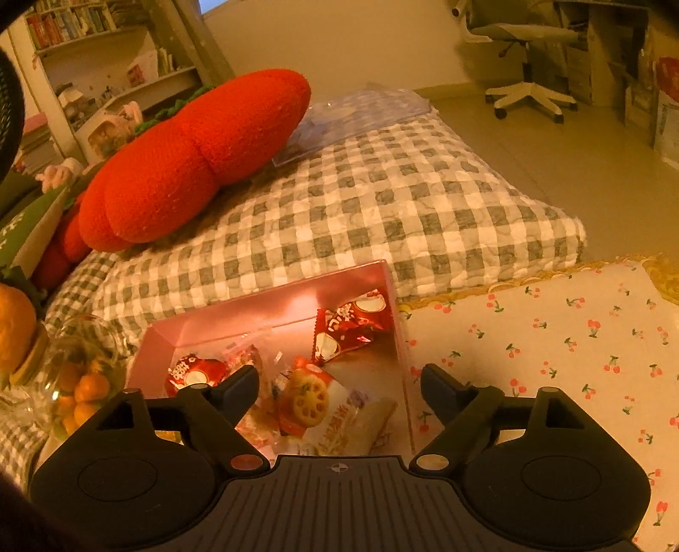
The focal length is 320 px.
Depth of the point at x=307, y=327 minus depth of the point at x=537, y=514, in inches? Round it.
Roughly 10in farther from the camera.

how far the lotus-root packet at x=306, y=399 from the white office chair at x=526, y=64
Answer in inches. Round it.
Looks like 74in.

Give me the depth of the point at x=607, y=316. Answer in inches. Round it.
8in.

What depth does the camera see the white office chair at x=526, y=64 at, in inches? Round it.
Around 44in.

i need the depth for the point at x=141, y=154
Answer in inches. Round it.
Its depth is about 11in.

